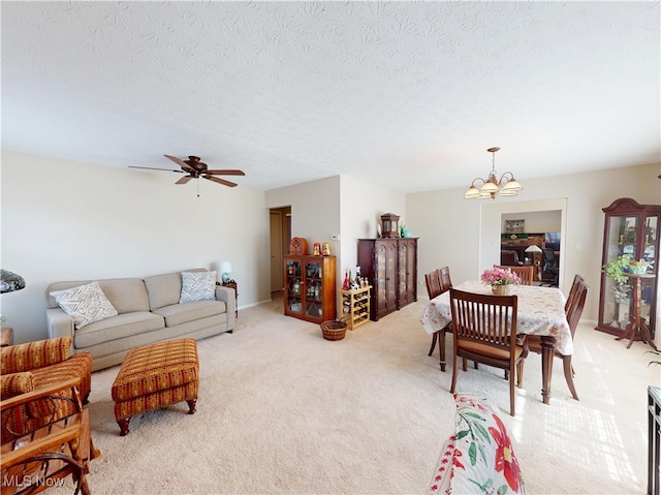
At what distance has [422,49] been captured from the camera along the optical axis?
1.33m

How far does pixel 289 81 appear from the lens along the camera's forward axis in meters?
1.60

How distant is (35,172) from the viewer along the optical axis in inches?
119

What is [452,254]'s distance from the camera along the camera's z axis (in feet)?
17.2

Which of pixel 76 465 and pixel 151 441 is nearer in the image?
pixel 76 465

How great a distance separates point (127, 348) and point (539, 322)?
4.00m

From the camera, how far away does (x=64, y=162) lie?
3.19m

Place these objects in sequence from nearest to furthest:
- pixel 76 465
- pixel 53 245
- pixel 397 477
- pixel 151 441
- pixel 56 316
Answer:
1. pixel 76 465
2. pixel 397 477
3. pixel 151 441
4. pixel 56 316
5. pixel 53 245

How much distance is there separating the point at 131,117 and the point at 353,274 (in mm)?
3373

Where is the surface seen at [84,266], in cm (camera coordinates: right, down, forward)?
(-320, 24, 335)

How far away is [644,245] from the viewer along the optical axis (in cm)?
331

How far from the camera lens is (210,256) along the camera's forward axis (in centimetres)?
456

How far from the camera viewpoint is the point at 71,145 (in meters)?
2.70

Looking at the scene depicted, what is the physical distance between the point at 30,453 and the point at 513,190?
3912 mm

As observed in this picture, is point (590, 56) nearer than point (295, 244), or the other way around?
point (590, 56)

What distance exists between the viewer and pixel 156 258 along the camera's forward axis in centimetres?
395

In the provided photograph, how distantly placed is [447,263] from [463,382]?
3282mm

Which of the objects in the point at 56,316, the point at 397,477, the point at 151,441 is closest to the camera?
the point at 397,477

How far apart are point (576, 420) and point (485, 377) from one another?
67cm

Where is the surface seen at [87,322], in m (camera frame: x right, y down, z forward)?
(-2.58, 0.80, 2.73)

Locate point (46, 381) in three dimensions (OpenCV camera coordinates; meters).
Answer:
(-1.99, 0.94, 1.81)

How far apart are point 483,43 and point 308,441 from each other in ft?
8.35

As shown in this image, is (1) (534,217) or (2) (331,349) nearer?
(2) (331,349)
